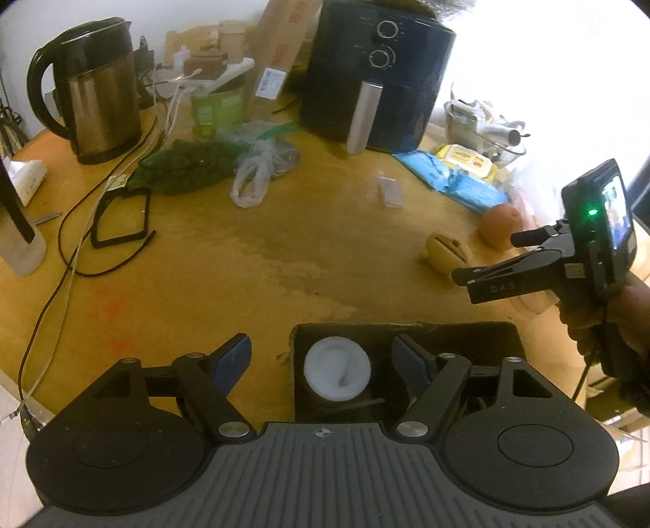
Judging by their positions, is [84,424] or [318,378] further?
[318,378]

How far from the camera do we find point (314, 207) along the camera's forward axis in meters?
0.422

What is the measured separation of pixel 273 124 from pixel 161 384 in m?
0.514

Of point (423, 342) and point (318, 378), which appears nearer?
point (318, 378)

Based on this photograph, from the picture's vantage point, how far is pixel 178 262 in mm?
331

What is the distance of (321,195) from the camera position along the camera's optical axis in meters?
0.440

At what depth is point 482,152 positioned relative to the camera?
1.773 ft

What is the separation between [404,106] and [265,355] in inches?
18.14

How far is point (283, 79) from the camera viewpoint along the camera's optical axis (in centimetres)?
46.3

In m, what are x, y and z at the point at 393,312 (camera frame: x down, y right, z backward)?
(0.048, 0.083, -0.344)

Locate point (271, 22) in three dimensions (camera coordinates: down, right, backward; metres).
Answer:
(-0.438, -0.090, -0.392)

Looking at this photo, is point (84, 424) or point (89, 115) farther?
point (89, 115)

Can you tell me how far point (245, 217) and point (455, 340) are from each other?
297 mm

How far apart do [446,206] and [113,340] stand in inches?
20.77

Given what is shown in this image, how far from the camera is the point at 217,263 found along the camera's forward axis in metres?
0.341

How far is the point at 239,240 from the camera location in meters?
0.365

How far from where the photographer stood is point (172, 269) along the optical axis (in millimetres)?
325
